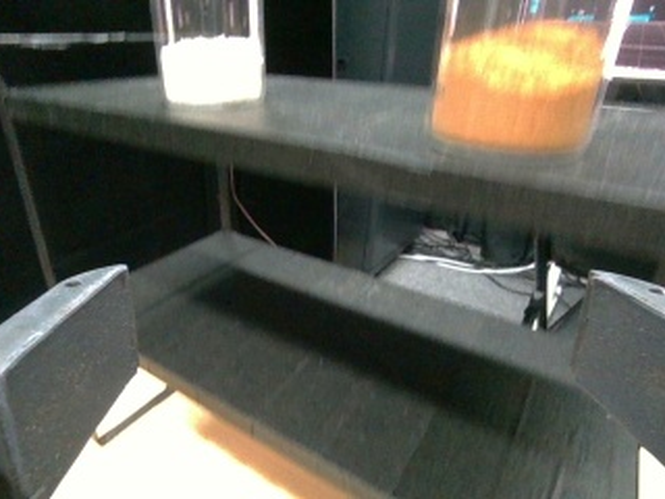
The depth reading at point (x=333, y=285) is 0.349 meters.
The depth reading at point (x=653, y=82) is 1.476 meters.
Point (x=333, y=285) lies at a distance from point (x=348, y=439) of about 0.143 meters.
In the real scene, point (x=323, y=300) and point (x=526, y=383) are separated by 0.142 meters, point to point.
